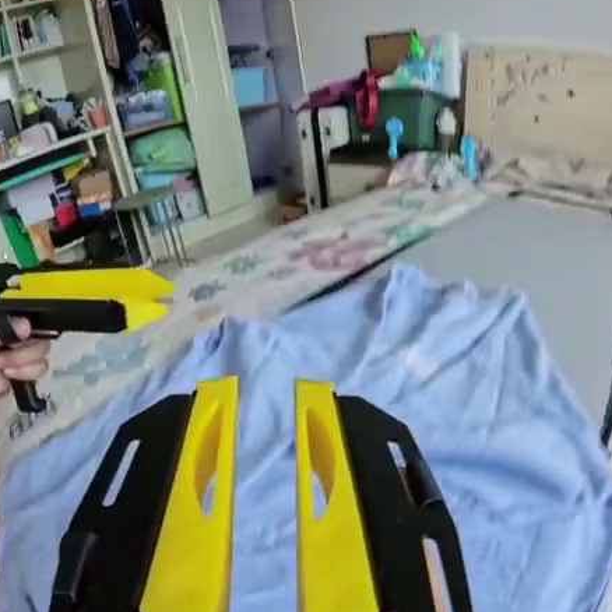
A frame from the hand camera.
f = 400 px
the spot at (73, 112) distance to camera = 4.837 m
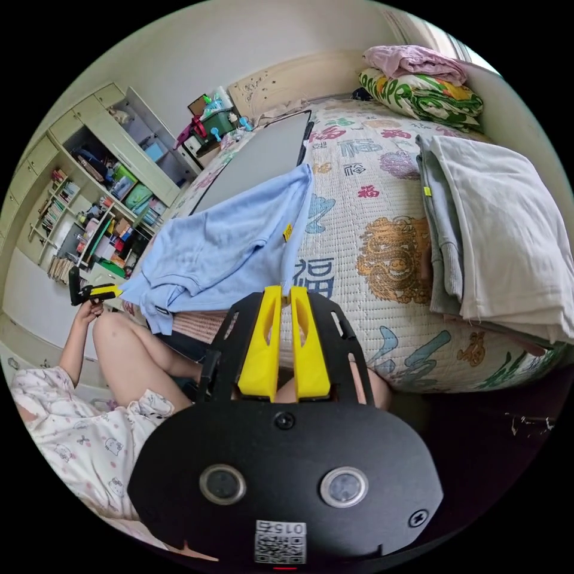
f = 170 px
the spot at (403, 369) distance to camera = 0.450 m
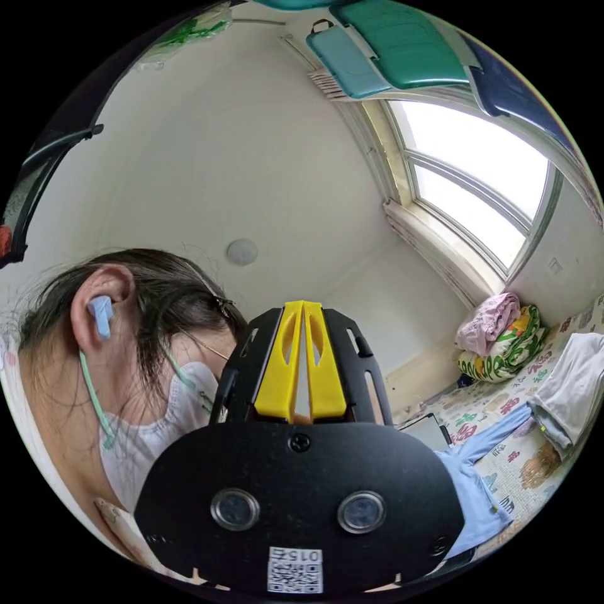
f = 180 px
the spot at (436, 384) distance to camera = 4.006 m
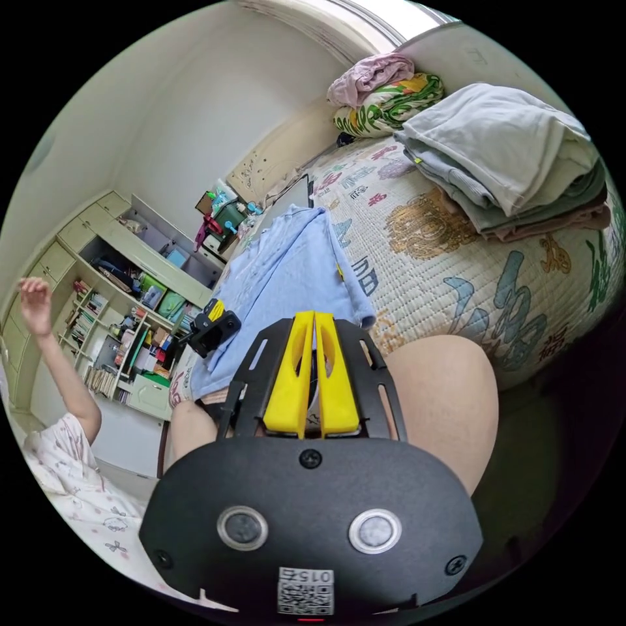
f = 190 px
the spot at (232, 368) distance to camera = 0.828 m
